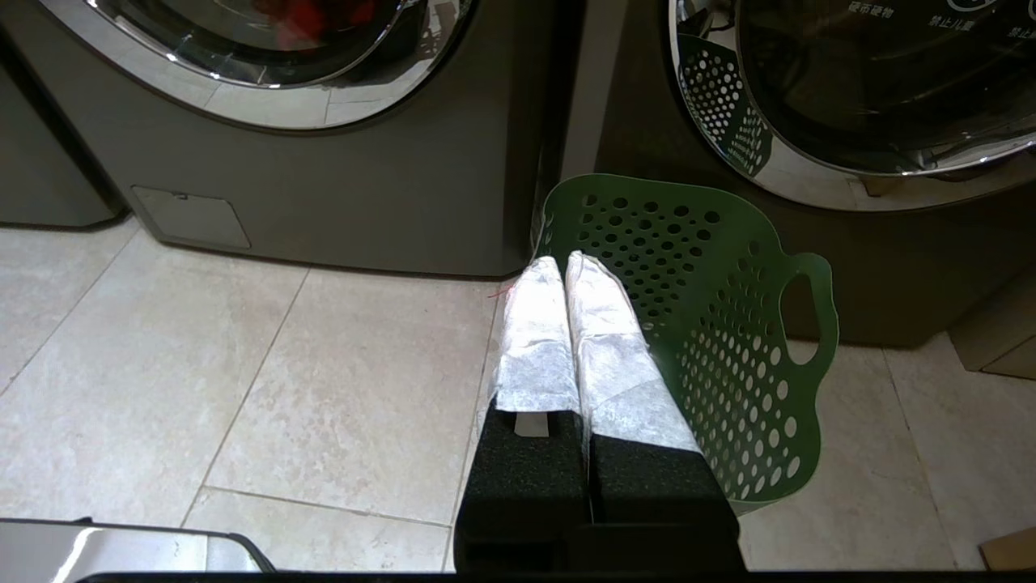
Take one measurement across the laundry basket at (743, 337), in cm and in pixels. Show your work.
Real size: about 36.0 cm
Endpoints: (619, 177), (819, 435)
Apparent size = sqrt((819 - 619)^2 + (435 - 177)^2) = 326 px
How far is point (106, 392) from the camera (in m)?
0.77
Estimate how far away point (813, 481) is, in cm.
76.2
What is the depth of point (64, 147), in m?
0.83
